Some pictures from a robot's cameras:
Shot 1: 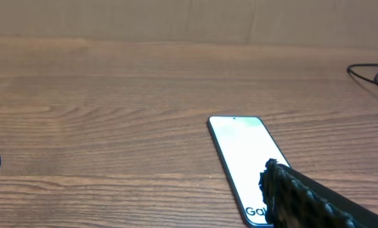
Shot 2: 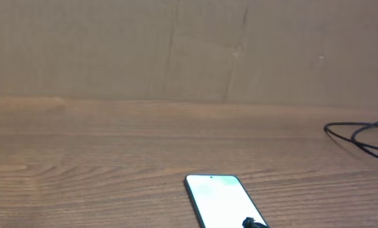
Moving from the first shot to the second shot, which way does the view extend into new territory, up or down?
Up
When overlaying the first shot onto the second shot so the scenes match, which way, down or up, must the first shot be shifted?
Down
